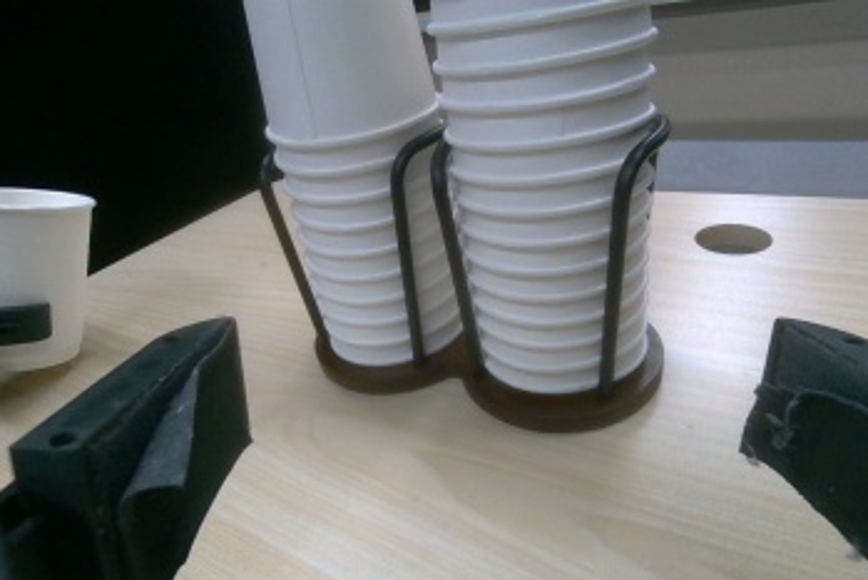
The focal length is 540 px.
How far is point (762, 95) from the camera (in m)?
1.323
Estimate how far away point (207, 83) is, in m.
1.279
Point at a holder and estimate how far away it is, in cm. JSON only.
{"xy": [573, 411], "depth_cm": 25.1}
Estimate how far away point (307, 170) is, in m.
0.247
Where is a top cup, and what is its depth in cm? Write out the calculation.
Position in the image: (339, 53)
Endpoints: (261, 78), (422, 46)
Span in the image = sqrt((422 - 261)^2 + (78 - 46)^2) = 164 px
True span ≈ 7.3 cm
Distance = focal length * true span / span in the image = 540 * 7.3 / 164 = 24.0 cm
